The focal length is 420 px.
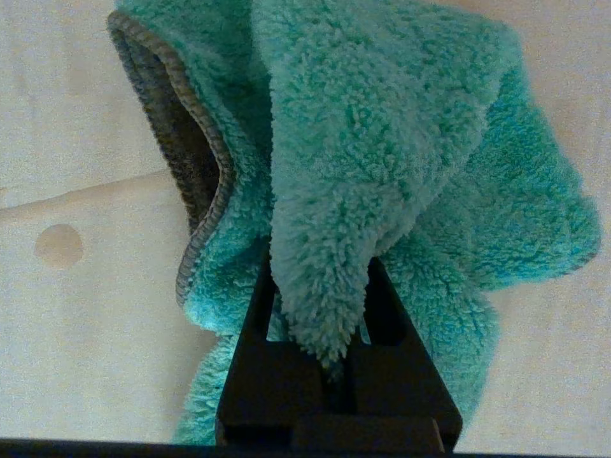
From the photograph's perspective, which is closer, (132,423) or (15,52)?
(15,52)

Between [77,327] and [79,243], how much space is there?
0.095ft

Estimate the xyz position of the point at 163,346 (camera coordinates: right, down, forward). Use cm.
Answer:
(-4.9, 4.1, 14.0)

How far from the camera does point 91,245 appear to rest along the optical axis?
12.9cm

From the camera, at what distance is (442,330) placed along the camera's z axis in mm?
133

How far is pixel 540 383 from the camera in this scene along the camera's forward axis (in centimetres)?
16.9

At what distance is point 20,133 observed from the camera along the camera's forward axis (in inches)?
4.73

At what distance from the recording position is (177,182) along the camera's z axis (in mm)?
127

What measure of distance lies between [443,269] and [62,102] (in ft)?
0.423

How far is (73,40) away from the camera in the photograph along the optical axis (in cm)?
11.9

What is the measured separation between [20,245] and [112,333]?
41 millimetres

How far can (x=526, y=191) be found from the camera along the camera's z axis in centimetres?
14.5

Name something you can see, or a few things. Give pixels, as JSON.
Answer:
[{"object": "cloth", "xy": [379, 159]}]

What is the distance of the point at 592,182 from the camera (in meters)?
0.158

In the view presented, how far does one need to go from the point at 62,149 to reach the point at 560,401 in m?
0.207

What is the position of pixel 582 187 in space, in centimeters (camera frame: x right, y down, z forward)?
(10.0, -1.5, 15.7)

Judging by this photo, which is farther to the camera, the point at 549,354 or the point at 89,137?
the point at 549,354

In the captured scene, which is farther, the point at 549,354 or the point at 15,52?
the point at 549,354
